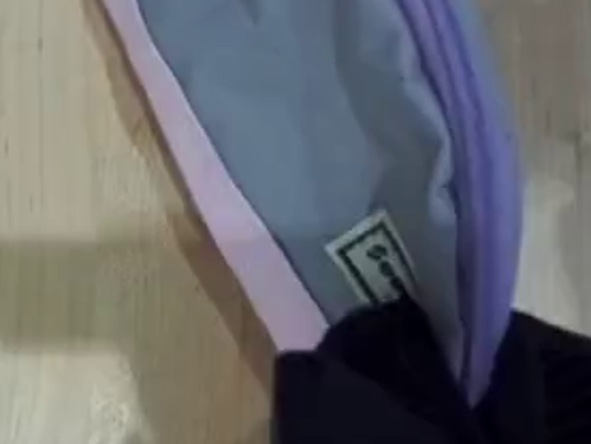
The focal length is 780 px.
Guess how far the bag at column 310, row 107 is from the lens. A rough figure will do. Estimated at 20 centimetres.
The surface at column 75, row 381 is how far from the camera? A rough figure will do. Somewhere near 23 centimetres.
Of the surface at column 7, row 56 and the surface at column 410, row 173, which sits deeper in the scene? The farther one is the surface at column 7, row 56.
